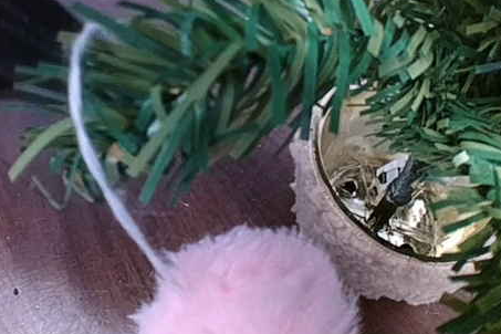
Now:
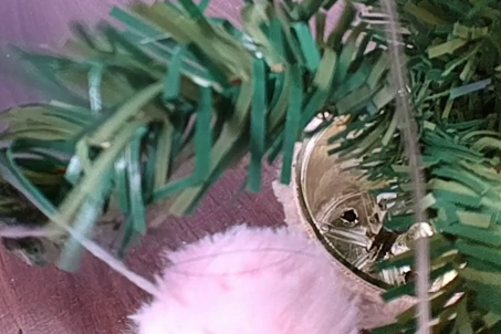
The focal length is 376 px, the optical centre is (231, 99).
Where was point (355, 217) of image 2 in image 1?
[355, 188]
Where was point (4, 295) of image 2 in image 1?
[0, 254]
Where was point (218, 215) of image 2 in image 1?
[221, 178]
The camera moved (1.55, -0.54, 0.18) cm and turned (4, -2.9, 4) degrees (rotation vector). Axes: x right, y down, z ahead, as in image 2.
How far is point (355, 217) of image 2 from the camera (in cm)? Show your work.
Same point in image 1: (355, 188)
Lens distortion: too large to triangulate
Depth by eye ≈ 18.2 cm
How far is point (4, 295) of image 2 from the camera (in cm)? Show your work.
Same point in image 1: (0, 254)
Lens distortion: too large to triangulate
Depth by eye ≈ 16.3 cm
